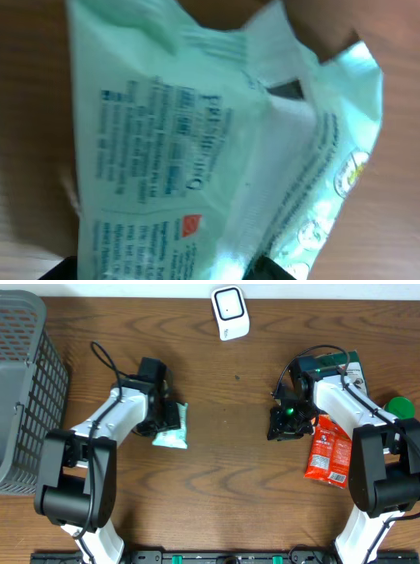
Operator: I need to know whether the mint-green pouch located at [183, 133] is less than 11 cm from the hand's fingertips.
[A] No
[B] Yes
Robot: B
